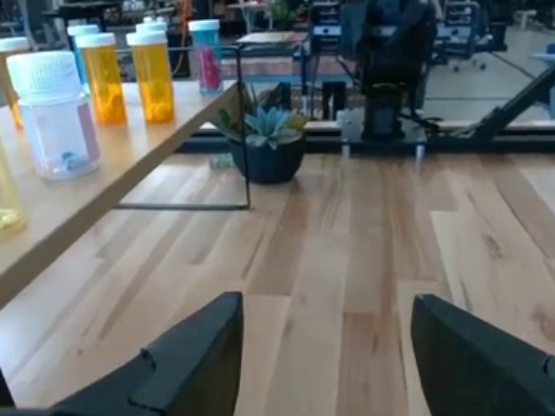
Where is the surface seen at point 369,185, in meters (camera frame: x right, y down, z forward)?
(0.117, -0.028, 0.610)

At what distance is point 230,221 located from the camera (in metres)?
0.542

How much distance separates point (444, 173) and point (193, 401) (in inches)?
24.36

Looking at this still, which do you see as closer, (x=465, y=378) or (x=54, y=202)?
(x=465, y=378)

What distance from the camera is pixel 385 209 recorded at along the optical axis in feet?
1.791

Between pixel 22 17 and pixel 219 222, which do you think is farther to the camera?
pixel 22 17

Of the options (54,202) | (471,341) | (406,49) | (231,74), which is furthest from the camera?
(406,49)

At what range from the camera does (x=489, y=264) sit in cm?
42.6

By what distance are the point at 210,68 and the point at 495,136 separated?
1.505 feet

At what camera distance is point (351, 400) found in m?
0.292

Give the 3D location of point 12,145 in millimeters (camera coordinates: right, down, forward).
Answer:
(-175, -41, 323)

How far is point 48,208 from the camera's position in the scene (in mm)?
224

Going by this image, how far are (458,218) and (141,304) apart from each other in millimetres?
338

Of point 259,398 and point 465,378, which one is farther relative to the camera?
point 259,398

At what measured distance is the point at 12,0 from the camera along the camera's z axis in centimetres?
449.3

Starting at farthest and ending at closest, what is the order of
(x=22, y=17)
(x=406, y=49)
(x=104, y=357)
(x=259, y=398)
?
(x=22, y=17) > (x=406, y=49) > (x=104, y=357) > (x=259, y=398)

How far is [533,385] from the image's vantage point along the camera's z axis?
0.063 metres

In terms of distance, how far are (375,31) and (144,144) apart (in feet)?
1.182

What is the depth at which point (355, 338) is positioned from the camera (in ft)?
1.133

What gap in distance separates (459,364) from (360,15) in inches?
21.04

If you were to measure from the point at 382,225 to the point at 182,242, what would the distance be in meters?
0.211

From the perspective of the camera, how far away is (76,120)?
24.9 cm

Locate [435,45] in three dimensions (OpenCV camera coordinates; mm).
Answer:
(190, -194, 576)
